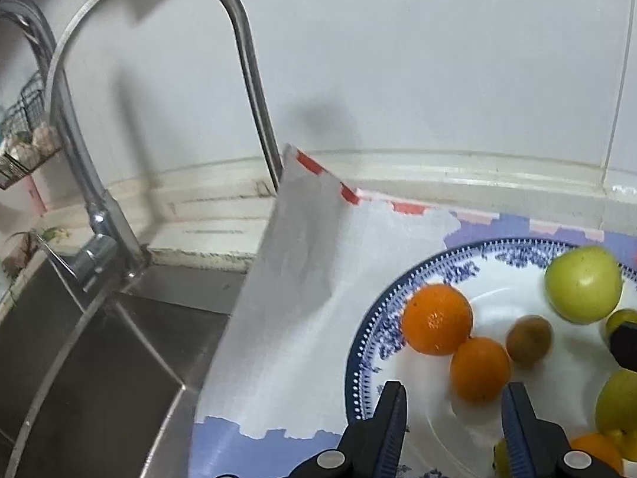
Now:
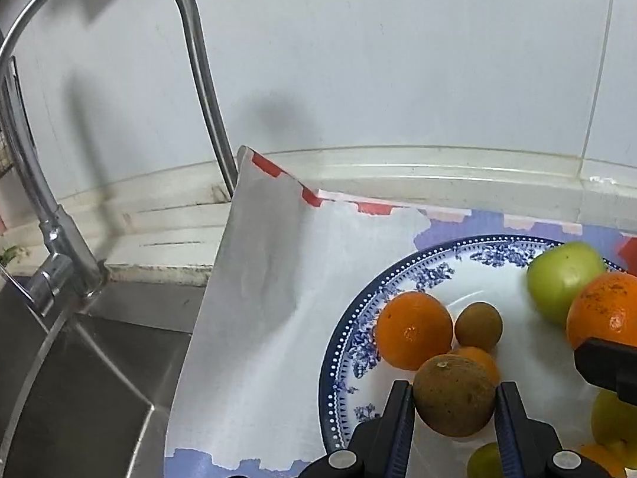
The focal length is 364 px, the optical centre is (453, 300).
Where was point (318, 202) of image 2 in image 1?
[356, 200]
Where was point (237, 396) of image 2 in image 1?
[270, 372]
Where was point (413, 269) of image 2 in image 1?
[441, 265]
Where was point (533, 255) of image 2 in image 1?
[554, 257]
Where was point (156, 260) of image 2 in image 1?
[199, 246]
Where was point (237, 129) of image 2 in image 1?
[282, 128]
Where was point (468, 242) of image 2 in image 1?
[494, 243]
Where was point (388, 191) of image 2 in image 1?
[422, 193]
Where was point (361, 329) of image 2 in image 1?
[389, 316]
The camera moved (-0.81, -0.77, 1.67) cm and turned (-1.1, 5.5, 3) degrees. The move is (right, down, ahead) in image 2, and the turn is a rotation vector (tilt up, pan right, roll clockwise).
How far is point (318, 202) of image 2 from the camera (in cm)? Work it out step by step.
In image 1: (356, 200)
Lens distortion: too large to triangulate
Depth: about 24.2 cm
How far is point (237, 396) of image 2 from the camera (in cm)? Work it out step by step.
In image 1: (270, 372)
Lens distortion: too large to triangulate
Depth: about 18.5 cm
